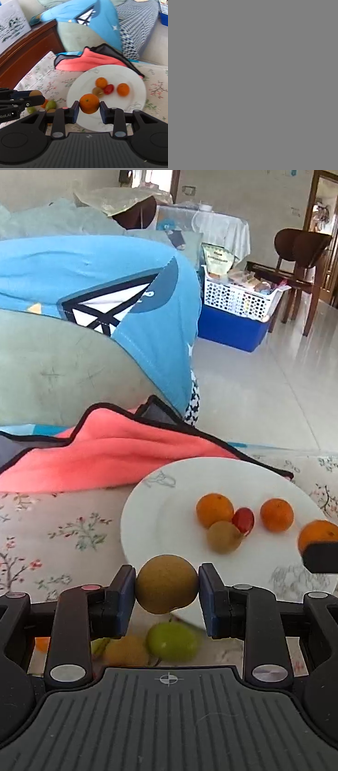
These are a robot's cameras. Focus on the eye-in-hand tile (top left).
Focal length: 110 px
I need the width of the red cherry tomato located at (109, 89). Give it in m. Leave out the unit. 0.030
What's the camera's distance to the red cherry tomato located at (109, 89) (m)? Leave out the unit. 0.259
